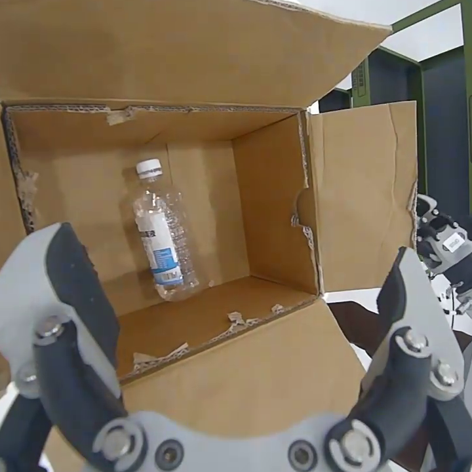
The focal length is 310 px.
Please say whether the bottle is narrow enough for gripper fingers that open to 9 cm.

Yep

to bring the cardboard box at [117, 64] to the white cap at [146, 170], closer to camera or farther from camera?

Farther

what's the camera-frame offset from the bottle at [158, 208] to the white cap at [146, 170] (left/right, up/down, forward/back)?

Left by 1.6 cm / up by 4.8 cm / forward by 0.3 cm

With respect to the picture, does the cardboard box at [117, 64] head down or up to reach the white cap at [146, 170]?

Down

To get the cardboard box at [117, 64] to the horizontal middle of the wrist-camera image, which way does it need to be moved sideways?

Right

